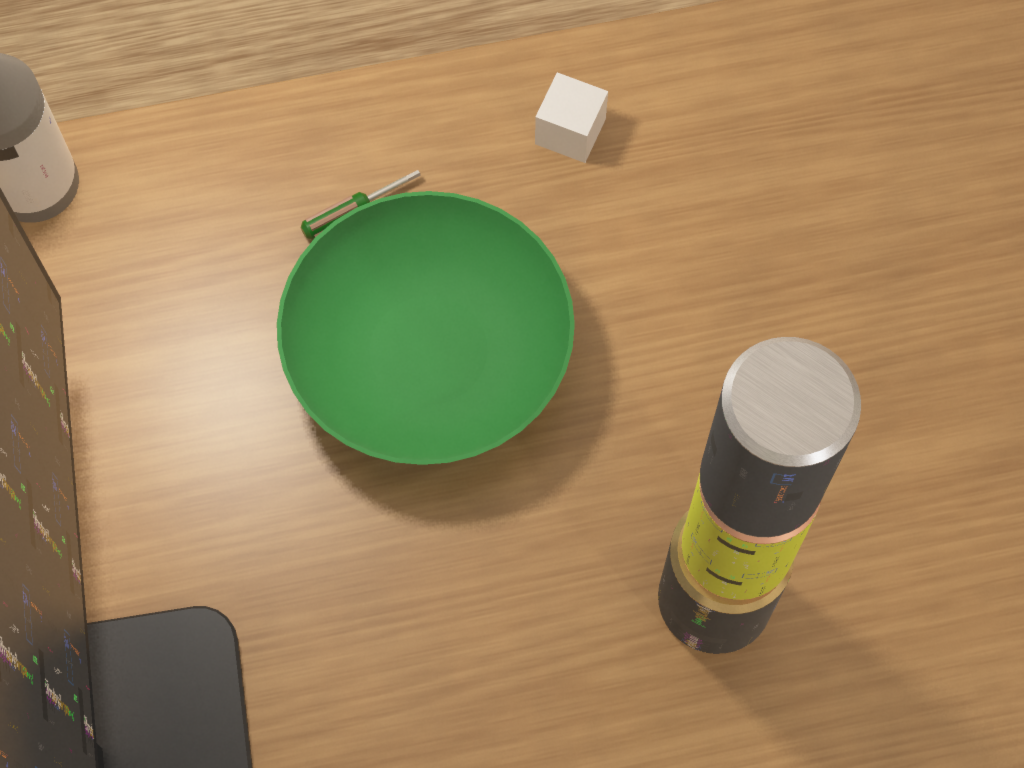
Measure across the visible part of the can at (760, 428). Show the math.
Physical size ~ 6.5 cm
Opposite edges: (717, 407), (837, 466)
Size in pixels = sqrt((837 - 717)**2 + (466 - 407)**2) = 134 px
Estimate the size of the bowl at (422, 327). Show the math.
Physical size ~ 19.6 cm
Opposite edges: (278, 314), (572, 341)
Size in pixels = sqrt((572 - 278)**2 + (341 - 314)**2) = 295 px
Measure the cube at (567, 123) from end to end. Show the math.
Physical size ~ 5.2 cm
Opposite edges: (557, 152), (583, 83)
Size in pixels = sqrt((583 - 557)**2 + (152 - 83)**2) = 74 px
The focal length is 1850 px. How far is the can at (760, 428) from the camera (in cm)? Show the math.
Depth = focal length * physical size / size in pixels = 1850 * 6.5 / 134 = 89.7 cm
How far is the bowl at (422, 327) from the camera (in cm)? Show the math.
Depth = focal length * physical size / size in pixels = 1850 * 19.6 / 295 = 122.9 cm
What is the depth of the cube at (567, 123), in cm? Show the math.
Depth = focal length * physical size / size in pixels = 1850 * 5.2 / 74 = 130.0 cm
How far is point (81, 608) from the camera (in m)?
1.106
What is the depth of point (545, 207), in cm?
130.8
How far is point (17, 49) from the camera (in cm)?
237.7
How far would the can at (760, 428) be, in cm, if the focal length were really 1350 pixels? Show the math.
Depth = focal length * physical size / size in pixels = 1350 * 6.5 / 134 = 65.5 cm
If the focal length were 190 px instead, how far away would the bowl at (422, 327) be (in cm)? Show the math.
Depth = focal length * physical size / size in pixels = 190 * 19.6 / 295 = 12.6 cm
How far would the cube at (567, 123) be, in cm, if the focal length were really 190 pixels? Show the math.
Depth = focal length * physical size / size in pixels = 190 * 5.2 / 74 = 13.4 cm
